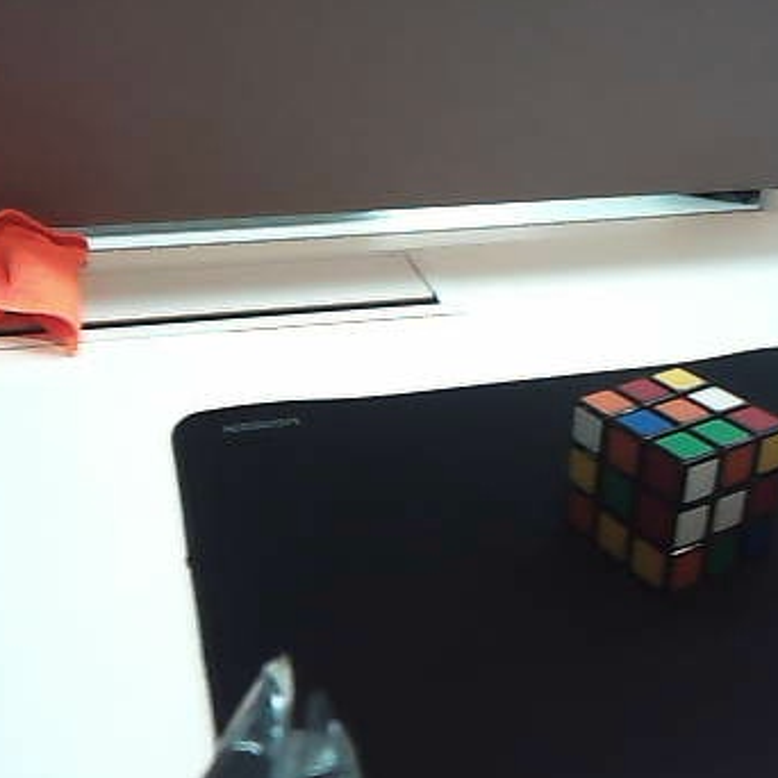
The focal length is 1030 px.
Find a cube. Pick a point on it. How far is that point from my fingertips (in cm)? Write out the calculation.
Where the fingertips would meet: pixel (287, 735), depth ≈ 9.5 cm
Cube: pixel (679, 460), depth ≈ 36.0 cm
Ahead = object depth - fingertip depth = 36.0 - 9.5 = 26.5 cm
Right of the fingertips ≈ 11.1 cm
Down from the fingertips ≈ 1.1 cm
Total distance = sqrt(ahead^2 + right^2 + down^2) = sqrt(26.5^2 + 11.1^2 + 1.1^2) = 28.8 cm
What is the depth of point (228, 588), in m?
0.380
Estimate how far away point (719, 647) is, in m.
0.355
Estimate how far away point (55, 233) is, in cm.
68.0
